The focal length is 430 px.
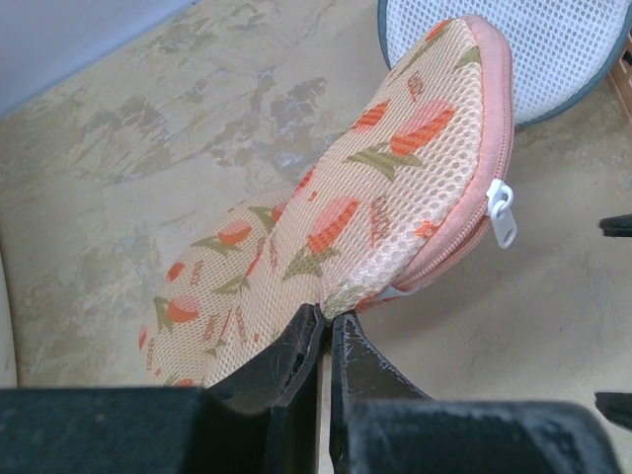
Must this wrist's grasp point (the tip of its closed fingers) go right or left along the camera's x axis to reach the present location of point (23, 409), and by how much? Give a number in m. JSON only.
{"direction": "left", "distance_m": 0.028}

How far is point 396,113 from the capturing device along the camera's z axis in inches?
5.89

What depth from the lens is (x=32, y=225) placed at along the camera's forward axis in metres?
0.424

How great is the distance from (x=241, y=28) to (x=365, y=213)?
39.2 cm

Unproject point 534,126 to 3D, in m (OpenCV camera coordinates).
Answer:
(0.179, -0.090, 0.333)

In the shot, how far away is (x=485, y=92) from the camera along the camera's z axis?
123mm

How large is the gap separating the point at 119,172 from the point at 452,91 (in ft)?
1.216

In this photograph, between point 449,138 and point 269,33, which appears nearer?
point 449,138

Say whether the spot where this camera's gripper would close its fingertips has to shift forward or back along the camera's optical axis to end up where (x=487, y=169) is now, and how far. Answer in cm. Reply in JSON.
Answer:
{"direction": "back", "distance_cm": 3.5}

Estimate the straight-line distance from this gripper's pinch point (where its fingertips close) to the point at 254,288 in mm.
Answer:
61

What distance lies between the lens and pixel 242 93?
0.419m

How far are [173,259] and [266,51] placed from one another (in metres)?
0.224

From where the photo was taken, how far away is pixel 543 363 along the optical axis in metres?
0.274

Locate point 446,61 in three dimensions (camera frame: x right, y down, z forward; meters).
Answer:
(0.044, -0.059, 0.140)

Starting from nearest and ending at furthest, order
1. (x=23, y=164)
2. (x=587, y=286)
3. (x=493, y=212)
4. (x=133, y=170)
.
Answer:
1. (x=493, y=212)
2. (x=587, y=286)
3. (x=133, y=170)
4. (x=23, y=164)

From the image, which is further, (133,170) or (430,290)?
(133,170)

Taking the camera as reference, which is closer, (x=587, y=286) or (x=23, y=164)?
(x=587, y=286)

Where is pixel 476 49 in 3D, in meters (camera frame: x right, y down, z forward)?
(0.052, -0.061, 0.133)

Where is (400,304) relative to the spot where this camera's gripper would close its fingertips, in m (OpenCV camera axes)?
(0.058, 0.025, 0.164)

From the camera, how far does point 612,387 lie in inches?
10.20

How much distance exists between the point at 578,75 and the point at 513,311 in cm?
16.7

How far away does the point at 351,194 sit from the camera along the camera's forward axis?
0.146 m

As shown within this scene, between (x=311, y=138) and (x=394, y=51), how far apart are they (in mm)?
111

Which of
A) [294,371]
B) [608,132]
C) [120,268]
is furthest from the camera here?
[120,268]

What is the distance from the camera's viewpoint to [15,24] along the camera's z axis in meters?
0.450

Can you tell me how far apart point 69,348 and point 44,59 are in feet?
1.061

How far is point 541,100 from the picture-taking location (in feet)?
0.920
